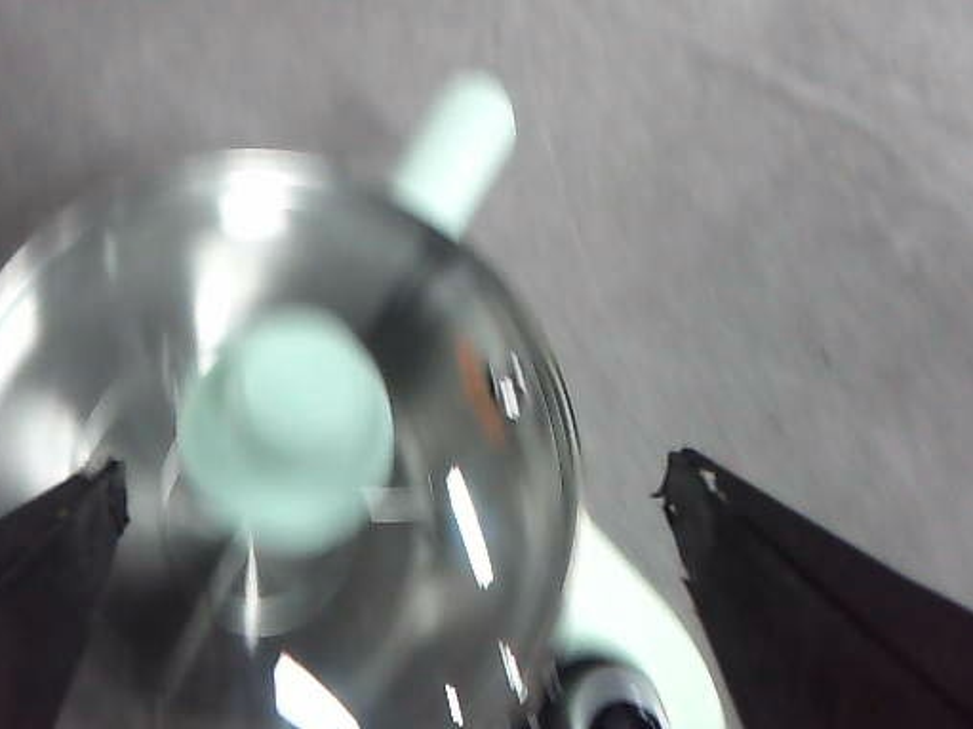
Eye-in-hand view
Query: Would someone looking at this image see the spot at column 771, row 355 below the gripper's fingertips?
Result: No.
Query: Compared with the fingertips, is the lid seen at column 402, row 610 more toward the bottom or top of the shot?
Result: Bottom.
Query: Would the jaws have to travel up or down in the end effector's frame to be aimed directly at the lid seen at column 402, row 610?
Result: Down.
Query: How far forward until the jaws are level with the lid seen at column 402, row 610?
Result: 8.3 cm.
